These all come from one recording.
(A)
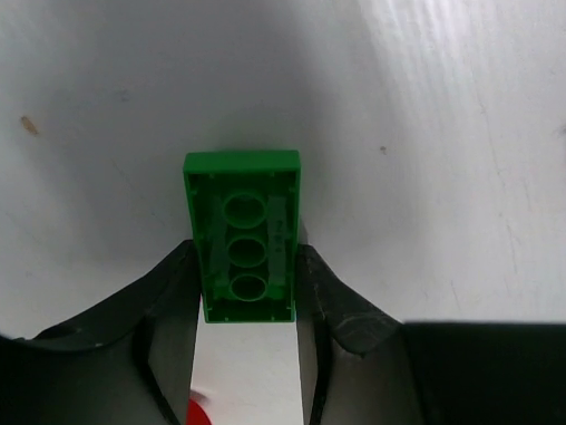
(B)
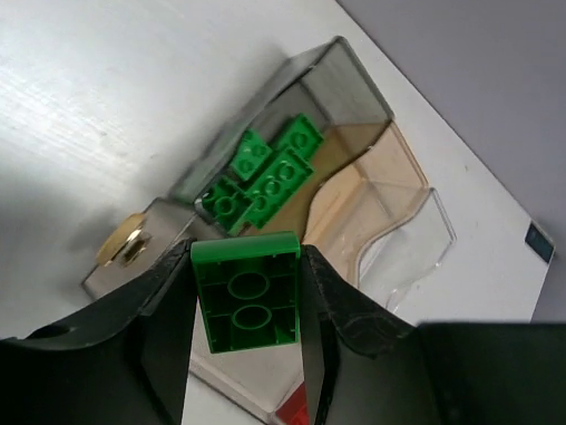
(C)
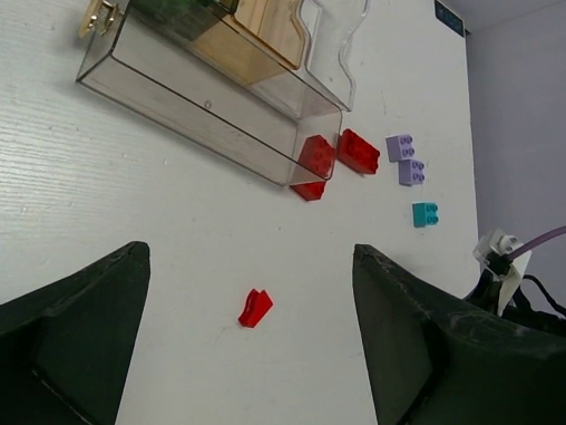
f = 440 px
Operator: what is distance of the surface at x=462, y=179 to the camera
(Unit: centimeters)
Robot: 74.8 cm
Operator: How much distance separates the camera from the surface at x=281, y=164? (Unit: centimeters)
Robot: 39.8 cm
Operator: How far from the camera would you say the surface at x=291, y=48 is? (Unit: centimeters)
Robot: 40.0 cm
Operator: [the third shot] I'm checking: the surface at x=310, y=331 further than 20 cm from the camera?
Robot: Yes
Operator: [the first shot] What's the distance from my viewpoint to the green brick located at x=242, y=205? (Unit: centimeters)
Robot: 13.0 cm
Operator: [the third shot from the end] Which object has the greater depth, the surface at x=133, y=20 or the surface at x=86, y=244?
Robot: The surface at x=86, y=244
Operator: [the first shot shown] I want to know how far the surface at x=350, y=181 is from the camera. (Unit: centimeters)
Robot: 13.8 cm
